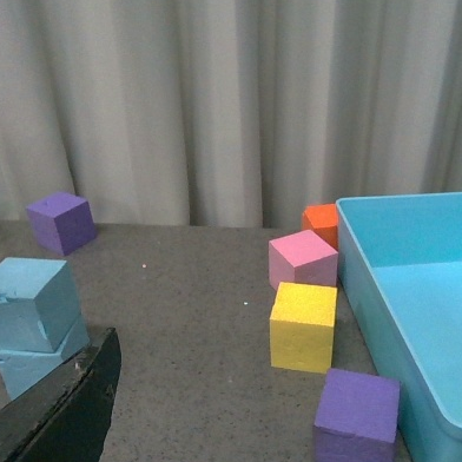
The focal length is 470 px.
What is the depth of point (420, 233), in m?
0.588
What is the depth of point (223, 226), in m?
0.723
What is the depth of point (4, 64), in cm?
58.2
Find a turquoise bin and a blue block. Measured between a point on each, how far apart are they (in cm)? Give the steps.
Turquoise bin: pixel (443, 271), depth ≈ 59.7 cm
Blue block: pixel (26, 305), depth ≈ 37.1 cm
Offset across the image ≈ 41.8 cm
Depth offset = 59.7 − 37.1 = 22.6 cm
Straight-line distance = √(offset across the image² + depth offset²) = √(41.8² + 22.6²) = 47.5 cm
